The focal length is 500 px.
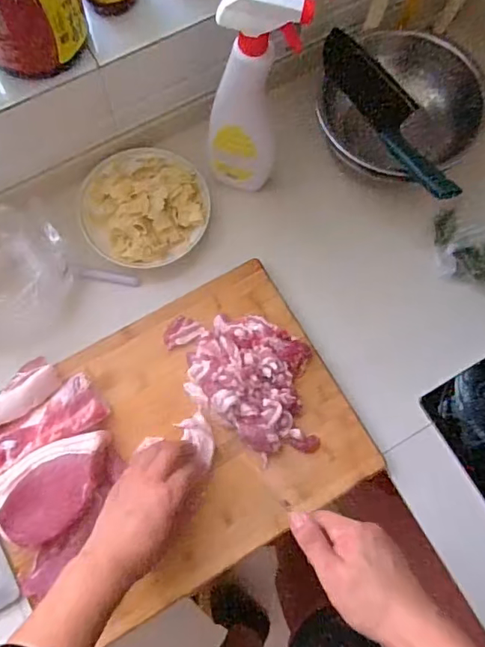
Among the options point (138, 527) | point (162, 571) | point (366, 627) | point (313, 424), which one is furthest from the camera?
point (313, 424)

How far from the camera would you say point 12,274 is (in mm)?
635

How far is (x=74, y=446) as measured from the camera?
21.85 inches

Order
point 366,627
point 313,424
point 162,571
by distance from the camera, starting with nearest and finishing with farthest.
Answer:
point 366,627 → point 162,571 → point 313,424

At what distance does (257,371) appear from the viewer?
23.96 inches

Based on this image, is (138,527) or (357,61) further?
(357,61)

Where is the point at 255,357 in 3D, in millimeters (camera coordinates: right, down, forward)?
(16, 42, 610)

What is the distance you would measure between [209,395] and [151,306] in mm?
168

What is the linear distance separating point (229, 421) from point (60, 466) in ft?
0.657

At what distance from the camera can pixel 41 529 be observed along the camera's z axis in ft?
1.761

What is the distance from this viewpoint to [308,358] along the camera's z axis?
0.653 meters

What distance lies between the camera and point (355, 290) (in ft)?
2.820

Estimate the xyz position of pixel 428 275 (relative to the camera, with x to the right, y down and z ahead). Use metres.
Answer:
(0.312, -0.080, 0.847)

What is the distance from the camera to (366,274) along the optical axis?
0.855 m

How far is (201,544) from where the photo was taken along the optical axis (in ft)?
1.935

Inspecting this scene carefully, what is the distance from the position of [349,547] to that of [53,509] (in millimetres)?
317

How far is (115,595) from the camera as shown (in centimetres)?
44.6

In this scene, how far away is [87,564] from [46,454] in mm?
143

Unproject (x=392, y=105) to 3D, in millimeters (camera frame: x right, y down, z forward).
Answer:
(200, -291, 671)

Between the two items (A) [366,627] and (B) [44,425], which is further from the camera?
(B) [44,425]

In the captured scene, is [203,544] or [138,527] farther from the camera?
[203,544]

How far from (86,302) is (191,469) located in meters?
0.270

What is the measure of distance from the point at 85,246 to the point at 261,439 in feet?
1.113
